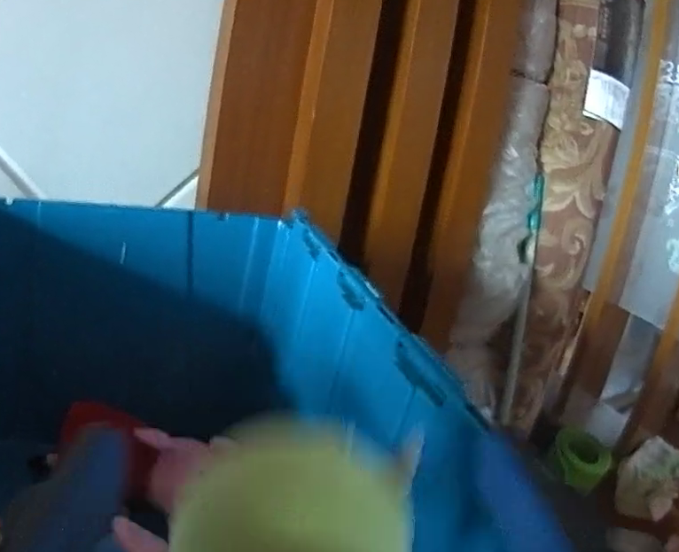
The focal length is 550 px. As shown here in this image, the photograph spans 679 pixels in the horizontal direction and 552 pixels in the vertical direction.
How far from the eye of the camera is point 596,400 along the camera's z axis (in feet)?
4.29

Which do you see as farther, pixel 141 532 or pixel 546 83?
pixel 546 83

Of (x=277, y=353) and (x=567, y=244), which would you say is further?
(x=567, y=244)

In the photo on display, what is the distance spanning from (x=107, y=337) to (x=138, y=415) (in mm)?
101

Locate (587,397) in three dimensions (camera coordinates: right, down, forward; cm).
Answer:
(64.3, 30.9, 128.9)

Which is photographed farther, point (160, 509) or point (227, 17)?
point (227, 17)

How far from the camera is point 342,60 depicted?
0.71 m

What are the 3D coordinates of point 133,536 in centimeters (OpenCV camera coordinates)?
(-12.4, 16.0, 29.1)

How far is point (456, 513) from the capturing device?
0.23m

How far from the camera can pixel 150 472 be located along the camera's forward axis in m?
0.48

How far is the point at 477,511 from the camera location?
0.700 feet

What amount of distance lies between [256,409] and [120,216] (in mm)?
240

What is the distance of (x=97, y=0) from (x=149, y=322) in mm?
467

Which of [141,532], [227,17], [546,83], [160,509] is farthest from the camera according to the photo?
[546,83]

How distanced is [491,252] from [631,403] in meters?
0.65

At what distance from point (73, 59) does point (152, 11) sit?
133 mm

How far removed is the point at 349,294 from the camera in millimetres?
387

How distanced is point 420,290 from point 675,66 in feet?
2.64

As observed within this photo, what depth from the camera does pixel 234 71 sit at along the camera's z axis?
0.68 m

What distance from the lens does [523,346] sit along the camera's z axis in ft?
3.53

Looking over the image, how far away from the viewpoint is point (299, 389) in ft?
1.45

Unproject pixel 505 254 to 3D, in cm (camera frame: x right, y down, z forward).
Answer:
(30.5, -3.9, 97.2)

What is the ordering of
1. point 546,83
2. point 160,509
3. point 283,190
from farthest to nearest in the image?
point 546,83 → point 283,190 → point 160,509
